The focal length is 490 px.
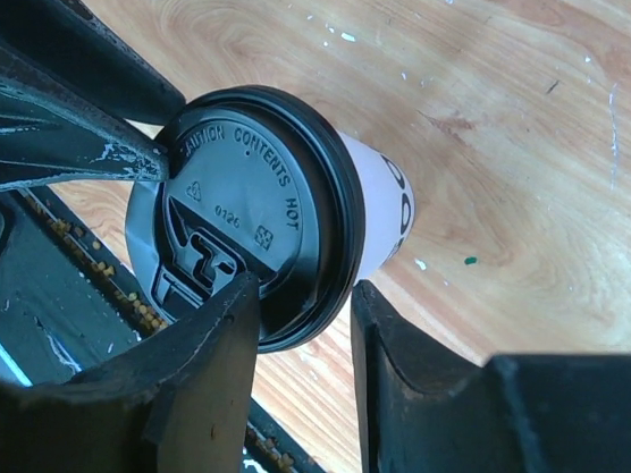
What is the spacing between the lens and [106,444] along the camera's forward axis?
0.052 metres

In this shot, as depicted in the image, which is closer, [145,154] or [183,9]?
[145,154]

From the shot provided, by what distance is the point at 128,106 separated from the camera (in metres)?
0.171

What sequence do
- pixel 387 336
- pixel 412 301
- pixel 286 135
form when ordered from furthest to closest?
pixel 412 301 → pixel 286 135 → pixel 387 336

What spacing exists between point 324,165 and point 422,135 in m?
0.115

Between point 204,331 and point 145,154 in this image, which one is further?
point 145,154

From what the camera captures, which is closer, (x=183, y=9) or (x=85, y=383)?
(x=85, y=383)

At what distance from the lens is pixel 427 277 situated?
250 mm

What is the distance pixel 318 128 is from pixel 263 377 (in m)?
0.201

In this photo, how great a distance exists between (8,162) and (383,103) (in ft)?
0.558

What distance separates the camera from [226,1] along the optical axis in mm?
288

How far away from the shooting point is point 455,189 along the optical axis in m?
0.239

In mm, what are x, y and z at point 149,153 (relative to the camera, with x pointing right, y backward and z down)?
(-52, -153, -26)

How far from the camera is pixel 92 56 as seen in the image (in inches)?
6.07

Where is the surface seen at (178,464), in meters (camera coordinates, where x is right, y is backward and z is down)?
(-0.020, -0.073, 0.034)

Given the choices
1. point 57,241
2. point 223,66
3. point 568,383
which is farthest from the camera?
point 57,241

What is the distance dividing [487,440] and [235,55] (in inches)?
11.36

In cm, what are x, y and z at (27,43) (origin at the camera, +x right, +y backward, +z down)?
(-9.0, -15.1, -6.0)

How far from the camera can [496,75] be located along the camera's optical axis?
8.83 inches

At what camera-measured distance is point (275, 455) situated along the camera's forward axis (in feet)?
1.052

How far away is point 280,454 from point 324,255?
0.736 feet

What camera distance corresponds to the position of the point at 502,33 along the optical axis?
221 millimetres

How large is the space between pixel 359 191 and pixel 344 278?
0.027 m
